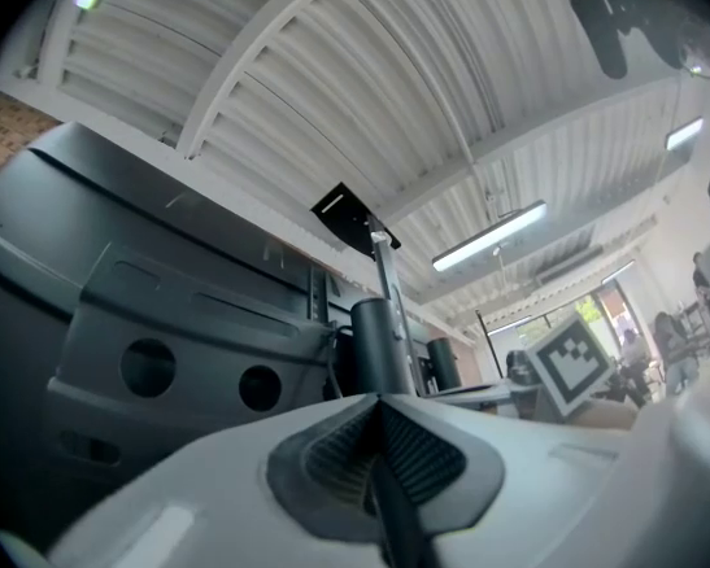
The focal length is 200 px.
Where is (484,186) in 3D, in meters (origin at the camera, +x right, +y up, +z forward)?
(1.153, 0.912, 1.482)

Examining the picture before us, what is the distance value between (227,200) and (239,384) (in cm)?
140.8

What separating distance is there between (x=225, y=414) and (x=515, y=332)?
17.293 feet

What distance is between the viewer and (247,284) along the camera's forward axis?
0.235 metres

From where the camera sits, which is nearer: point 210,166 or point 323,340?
point 323,340

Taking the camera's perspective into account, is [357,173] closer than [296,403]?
No

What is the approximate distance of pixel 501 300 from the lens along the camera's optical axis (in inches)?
123.76

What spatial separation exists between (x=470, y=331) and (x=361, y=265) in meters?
3.422

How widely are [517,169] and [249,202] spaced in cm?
224.3

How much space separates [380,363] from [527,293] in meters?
4.035

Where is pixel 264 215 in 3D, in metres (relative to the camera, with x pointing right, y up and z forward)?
(-0.661, 0.500, 1.345)

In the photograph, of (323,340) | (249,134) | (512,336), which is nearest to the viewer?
(323,340)

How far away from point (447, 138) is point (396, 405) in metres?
1.721

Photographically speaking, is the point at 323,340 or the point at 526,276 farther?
the point at 526,276

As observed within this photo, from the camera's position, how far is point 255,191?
1.407 metres

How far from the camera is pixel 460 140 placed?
1.010 meters

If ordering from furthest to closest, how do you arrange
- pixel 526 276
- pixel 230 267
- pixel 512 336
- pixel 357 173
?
1. pixel 512 336
2. pixel 526 276
3. pixel 357 173
4. pixel 230 267

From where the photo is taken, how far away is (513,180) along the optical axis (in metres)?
1.410

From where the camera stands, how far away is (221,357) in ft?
0.323

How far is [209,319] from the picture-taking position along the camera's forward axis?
104 mm

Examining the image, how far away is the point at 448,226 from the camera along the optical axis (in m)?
1.871

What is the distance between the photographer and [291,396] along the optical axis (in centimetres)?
11.8

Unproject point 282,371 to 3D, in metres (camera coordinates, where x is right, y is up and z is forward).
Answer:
(-0.051, -0.060, 0.124)
